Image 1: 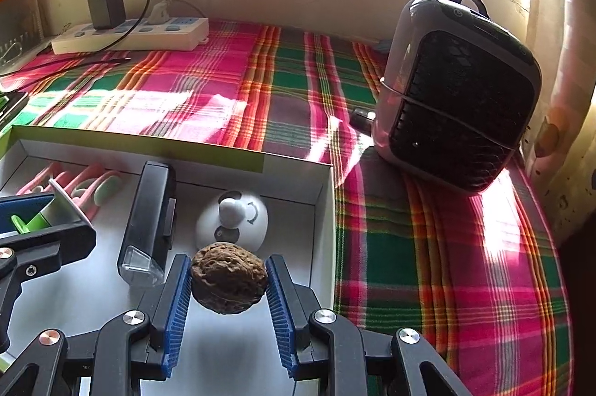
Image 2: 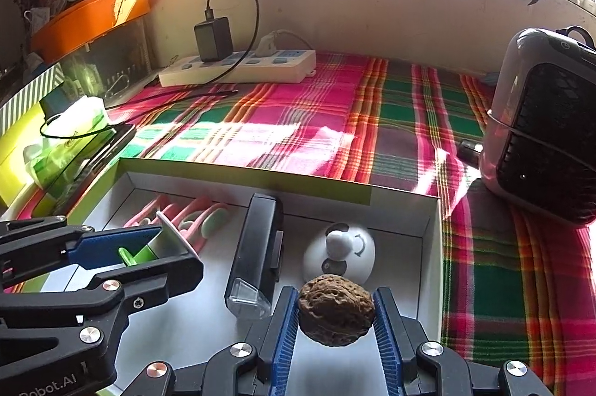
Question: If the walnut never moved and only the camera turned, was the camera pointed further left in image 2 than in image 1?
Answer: yes

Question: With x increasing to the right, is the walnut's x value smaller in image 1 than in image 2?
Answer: yes

